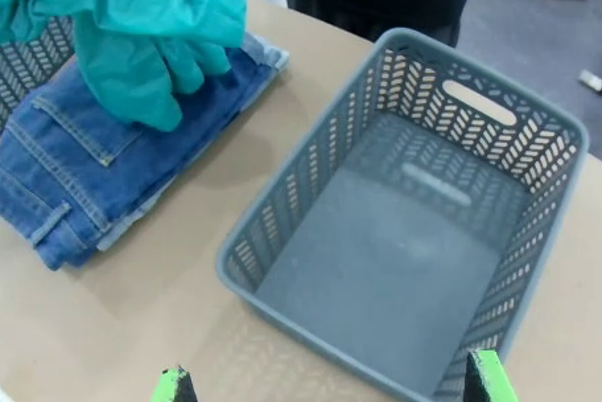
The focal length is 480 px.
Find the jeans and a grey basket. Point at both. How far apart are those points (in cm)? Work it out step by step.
Jeans: pixel (75, 172), depth ≈ 41.8 cm
Grey basket: pixel (395, 245), depth ≈ 49.2 cm
Gap in the image plane ≈ 32.6 cm
Depth gap = 49.2 − 41.8 = 7.4 cm
Straight-line distance = √(gap in the image plane² + depth gap²) = √(32.6² + 7.4²) = 33.4 cm
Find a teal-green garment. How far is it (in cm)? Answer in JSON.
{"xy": [155, 20], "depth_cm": 26.8}
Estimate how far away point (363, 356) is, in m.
0.450
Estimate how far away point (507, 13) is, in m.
1.886
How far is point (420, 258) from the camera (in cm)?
48.9
